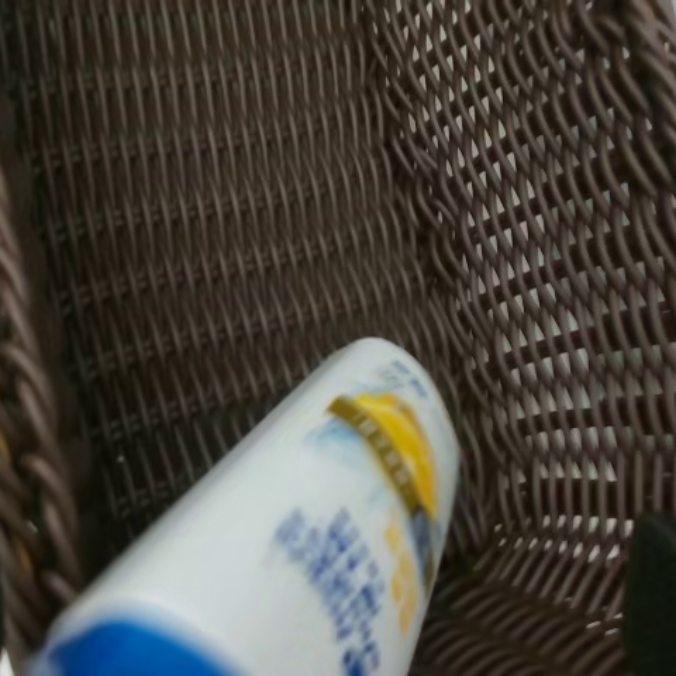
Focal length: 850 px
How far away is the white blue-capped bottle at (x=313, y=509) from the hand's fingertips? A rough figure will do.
I'd put it at 6 cm.
